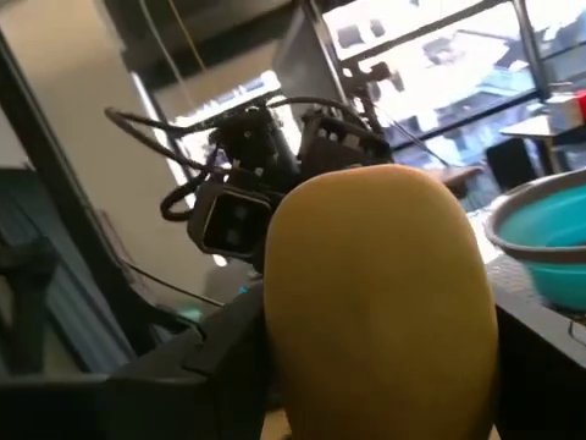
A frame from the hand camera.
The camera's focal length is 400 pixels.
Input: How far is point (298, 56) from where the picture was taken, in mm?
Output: around 1039 mm
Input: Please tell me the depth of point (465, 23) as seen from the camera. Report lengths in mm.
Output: around 3090 mm
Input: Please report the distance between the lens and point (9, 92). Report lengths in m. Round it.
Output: around 0.55 m
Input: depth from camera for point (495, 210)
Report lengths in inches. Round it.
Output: around 16 in
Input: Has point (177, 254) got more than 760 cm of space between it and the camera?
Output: no
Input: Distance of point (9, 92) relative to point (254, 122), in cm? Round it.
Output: around 41 cm
